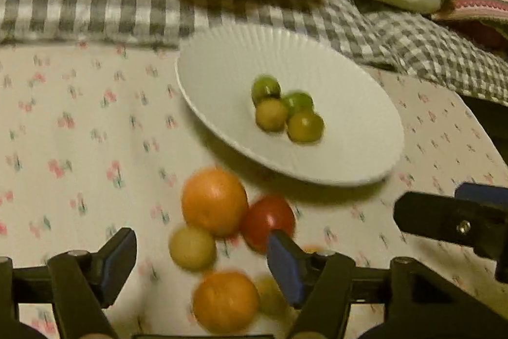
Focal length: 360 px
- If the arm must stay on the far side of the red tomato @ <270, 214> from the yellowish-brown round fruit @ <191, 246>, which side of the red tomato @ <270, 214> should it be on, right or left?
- right
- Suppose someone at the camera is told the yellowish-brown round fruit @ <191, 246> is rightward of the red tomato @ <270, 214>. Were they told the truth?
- no
